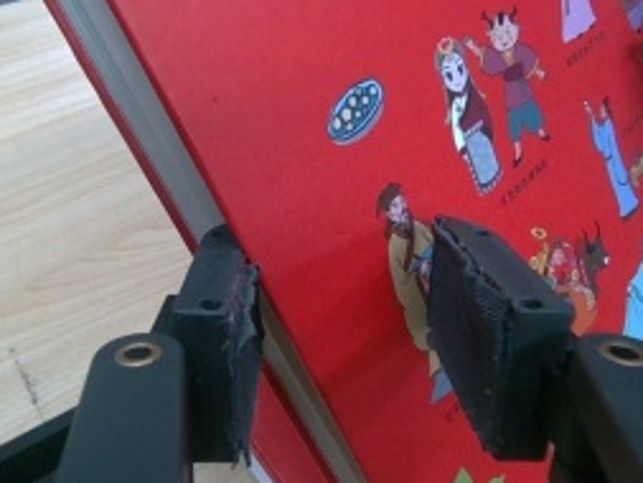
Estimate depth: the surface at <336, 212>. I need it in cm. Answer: 8.9cm
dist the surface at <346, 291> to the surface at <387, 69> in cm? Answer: 3.8cm
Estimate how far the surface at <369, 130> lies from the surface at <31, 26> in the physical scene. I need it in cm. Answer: 37.2cm
